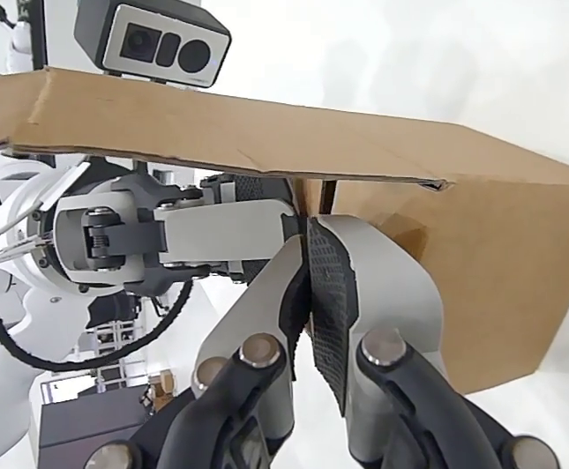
farther one between the spot at pixel [545, 411] and the spot at pixel [36, 250]:
The spot at pixel [36, 250]
camera distance the spot at pixel [293, 26] minus the spot at pixel [133, 42]:
145 millimeters
d(the spot at pixel [36, 250], the spot at pixel [145, 448]):
193 millimeters
distance camera to the spot at pixel [509, 189]:
105 millimeters
sensor-to-spot at pixel [145, 448] distance:
81 millimeters
the spot at pixel [158, 219] observed depth:
165 millimeters
